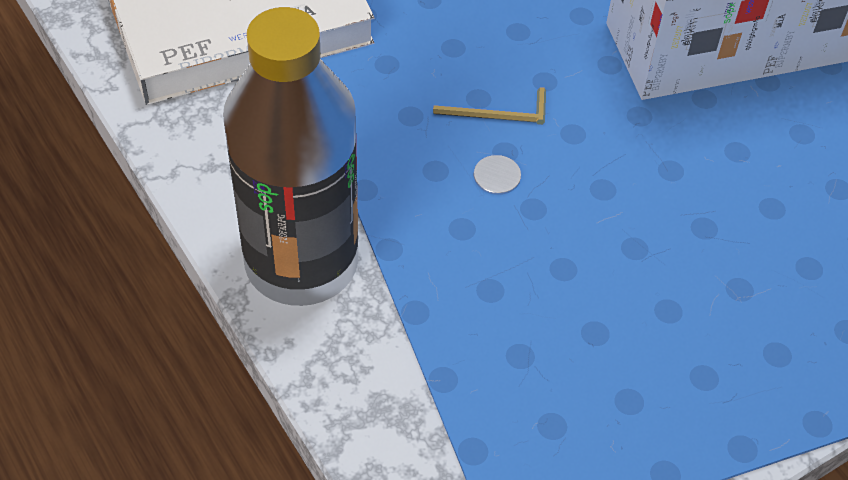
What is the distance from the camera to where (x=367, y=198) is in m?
0.711

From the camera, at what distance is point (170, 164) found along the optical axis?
0.724m

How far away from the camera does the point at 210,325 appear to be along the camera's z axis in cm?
137.5

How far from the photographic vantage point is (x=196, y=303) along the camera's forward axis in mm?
1389

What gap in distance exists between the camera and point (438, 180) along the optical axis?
28.33 inches

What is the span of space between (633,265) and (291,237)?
0.593 ft

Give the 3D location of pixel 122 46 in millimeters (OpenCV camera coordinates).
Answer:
(-171, -110, 771)

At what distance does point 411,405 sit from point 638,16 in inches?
9.84

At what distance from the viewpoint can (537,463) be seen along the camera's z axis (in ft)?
2.059

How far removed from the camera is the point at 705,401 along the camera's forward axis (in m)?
0.649

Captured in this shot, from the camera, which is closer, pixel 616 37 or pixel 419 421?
pixel 419 421

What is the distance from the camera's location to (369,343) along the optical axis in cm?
66.5

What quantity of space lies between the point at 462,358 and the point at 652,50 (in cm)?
20.0

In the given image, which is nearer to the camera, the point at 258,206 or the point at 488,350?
the point at 258,206

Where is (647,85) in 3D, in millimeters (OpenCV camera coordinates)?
(123, -85, 745)

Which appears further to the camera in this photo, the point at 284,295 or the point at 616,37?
the point at 616,37

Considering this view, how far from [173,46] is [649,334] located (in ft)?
0.981

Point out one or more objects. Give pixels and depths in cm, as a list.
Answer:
- bottle (293,163): 58.2 cm
